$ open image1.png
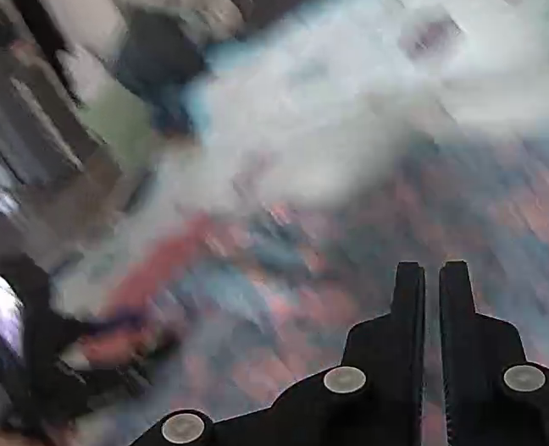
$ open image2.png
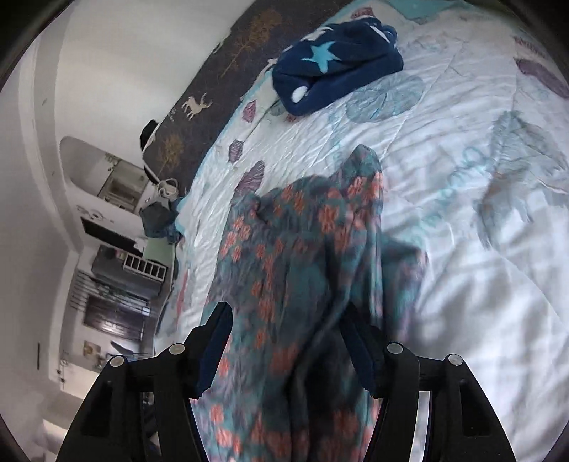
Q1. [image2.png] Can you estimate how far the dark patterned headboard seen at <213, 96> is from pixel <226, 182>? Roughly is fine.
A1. That's roughly 78 centimeters.

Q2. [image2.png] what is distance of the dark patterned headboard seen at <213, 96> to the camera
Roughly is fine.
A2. It's about 89 centimeters away.

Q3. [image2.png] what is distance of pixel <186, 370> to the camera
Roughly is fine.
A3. Roughly 7 centimeters.

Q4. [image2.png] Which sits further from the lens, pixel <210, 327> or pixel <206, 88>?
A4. I'd go with pixel <206, 88>.

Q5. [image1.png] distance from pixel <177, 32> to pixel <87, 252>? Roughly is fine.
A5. Looks like 59 centimeters.

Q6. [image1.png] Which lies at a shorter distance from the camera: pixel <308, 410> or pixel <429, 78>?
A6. I'd say pixel <308, 410>.

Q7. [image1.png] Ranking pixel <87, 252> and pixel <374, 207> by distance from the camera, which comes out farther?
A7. Pixel <87, 252>, by depth.

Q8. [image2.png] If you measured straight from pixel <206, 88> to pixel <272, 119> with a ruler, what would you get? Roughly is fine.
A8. Roughly 66 centimeters.

